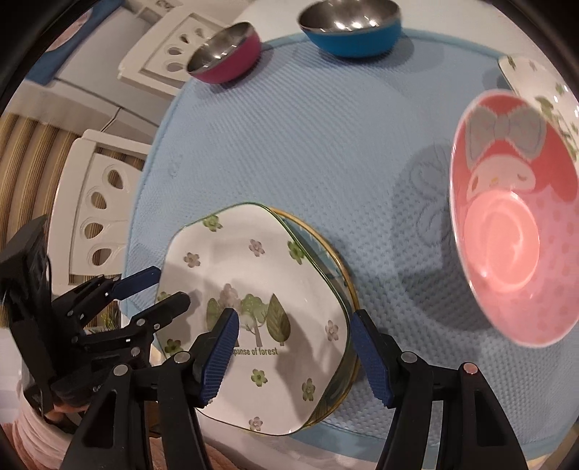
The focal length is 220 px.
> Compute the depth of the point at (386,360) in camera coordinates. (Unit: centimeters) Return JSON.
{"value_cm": 7.6}
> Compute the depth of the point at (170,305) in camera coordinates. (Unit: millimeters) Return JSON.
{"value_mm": 153}
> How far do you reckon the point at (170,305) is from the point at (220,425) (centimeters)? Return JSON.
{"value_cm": 13.6}
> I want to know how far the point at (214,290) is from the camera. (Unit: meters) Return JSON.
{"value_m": 0.179}
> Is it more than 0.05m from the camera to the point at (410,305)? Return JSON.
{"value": true}
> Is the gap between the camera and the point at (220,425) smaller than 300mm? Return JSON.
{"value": true}
